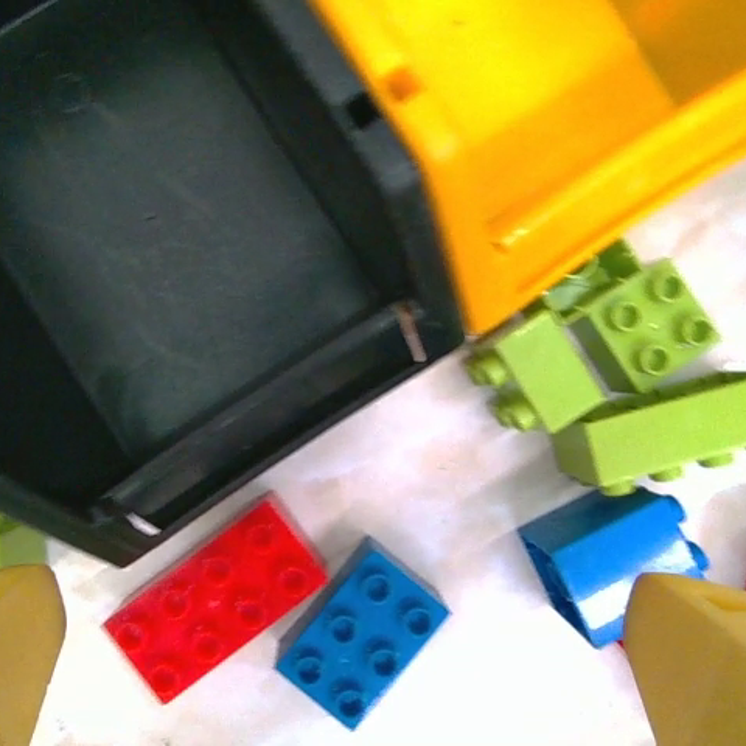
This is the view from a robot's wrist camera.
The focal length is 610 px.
Operator: As a shutter curtain closes across the frame starting from the right, which is hidden last, the red brick at pixel [215, 599] or the blue brick at pixel [362, 630]?
Robot: the red brick
Operator: Would tapping the red brick at pixel [215, 599] from the right move it closer to the middle of the image?
Robot: no
